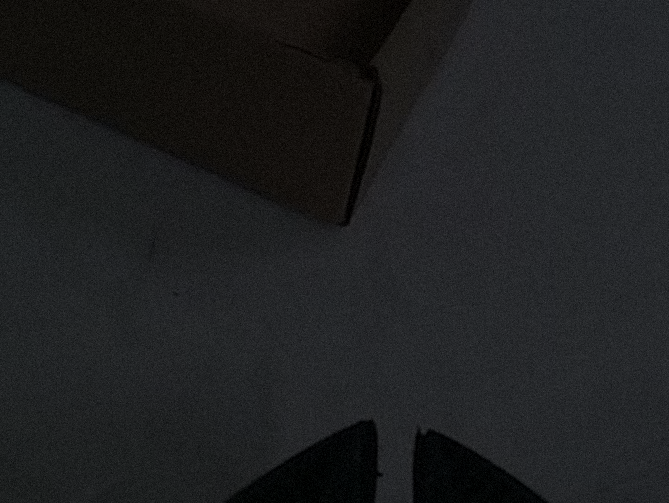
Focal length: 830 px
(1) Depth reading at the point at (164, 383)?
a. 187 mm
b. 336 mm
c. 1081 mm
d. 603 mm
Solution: a.
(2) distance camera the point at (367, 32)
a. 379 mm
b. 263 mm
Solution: b.
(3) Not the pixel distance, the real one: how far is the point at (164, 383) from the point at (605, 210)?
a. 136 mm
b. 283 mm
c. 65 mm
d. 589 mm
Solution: a.
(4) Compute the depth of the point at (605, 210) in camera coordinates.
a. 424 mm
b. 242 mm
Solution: b.
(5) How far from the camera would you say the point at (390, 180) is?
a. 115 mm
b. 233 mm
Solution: b.
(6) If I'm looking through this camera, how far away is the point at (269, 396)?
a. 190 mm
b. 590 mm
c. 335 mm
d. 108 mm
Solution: a.
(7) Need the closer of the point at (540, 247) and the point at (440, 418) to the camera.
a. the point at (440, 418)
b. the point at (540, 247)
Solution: a.
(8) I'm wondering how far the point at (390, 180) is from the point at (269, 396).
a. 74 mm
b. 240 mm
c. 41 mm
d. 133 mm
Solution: a.
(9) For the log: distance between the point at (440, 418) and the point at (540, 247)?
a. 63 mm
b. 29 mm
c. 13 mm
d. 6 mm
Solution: a.
